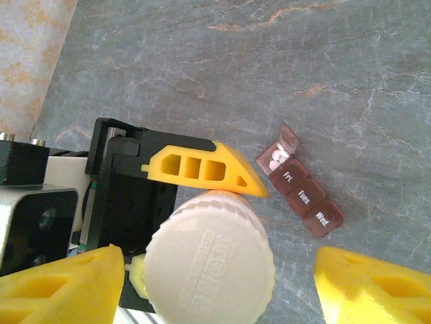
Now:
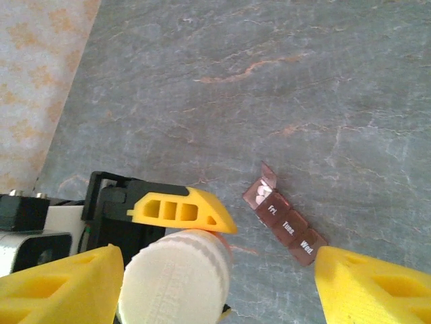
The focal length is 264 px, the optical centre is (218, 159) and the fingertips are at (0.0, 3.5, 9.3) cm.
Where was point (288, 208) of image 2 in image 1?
[306, 176]
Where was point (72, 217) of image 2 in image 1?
[75, 171]
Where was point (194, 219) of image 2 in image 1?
[221, 178]
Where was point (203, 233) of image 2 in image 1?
[235, 197]
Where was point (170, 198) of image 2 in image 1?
[193, 153]
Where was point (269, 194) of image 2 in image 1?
[285, 160]
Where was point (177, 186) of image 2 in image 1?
[202, 140]
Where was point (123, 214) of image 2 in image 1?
[137, 169]
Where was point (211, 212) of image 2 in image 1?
[240, 172]
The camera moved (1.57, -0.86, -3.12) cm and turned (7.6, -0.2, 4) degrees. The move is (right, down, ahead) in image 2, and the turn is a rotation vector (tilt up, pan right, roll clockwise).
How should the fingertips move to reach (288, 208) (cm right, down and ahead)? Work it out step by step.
Match in image 1: (306, 176)
Lens distortion: small
With the camera's turn undone = (306, 176) rotated by (-7.6, 0.2, -4) degrees = (311, 205)
Disparity in x = 311 - 288 = 23 px
Pixels from centre = 311 - 218 = 93 px
Depth = (focal length * move right - pixels from centre * move ahead) / disparity = (264 * 1.57 - 93 * (-3.12)) / 23 = (414.48 - (-290.16)) / 23 = 704.64 / 23 = 30.6 cm
Right of the camera = (x - centre x) * depth / focal length = (288 - 218) * 30.6 / 264 = 8.1 cm
Down from the camera = (y - centre y) * depth / focal length = (208 - 159) * 30.6 / 264 = 5.7 cm
From the fingertips = (right, down, depth) - fingertips = (8.1, 5.7, 30.6) - (0.0, 3.5, 9.3) = (8.1, 2.2, 21.3) cm
Between the fingers? no
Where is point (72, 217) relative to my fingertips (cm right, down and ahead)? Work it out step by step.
Match in image 1: (75, 171)
Lens distortion: small
With the camera's turn undone = (75, 171) rotated by (-7.6, 0.2, -4) degrees = (76, 217)
Disparity in x = 76 - 72 = 4 px, too small to triangulate
Depth: about 16.9 cm
Right of the camera = (x - centre x) * depth / focal length = (72 - 218) * 16.9 / 264 = -9.3 cm
Down from the camera = (y - centre y) * depth / focal length = (217 - 159) * 16.9 / 264 = 3.7 cm
From the fingertips = (right, down, depth) - fingertips = (-9.3, 3.7, 16.9) - (0.0, 3.5, 9.3) = (-9.3, 0.2, 7.6) cm
Between the fingers? no
